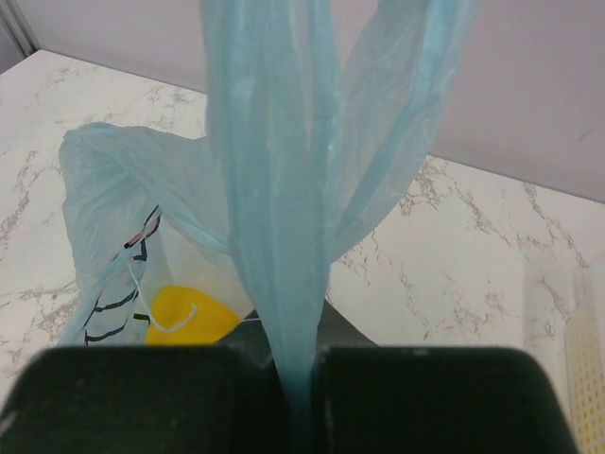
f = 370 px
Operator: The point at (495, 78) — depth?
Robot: ~48.5 cm
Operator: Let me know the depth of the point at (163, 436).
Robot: ~2.9 cm
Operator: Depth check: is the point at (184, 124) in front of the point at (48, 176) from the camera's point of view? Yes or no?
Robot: no
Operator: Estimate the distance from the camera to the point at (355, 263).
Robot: ~46.1 cm
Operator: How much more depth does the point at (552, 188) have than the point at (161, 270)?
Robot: ~42.4 cm
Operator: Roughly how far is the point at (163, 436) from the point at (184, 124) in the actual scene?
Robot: ~62.2 cm
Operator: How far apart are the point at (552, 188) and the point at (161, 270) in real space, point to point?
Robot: ~62.3 cm
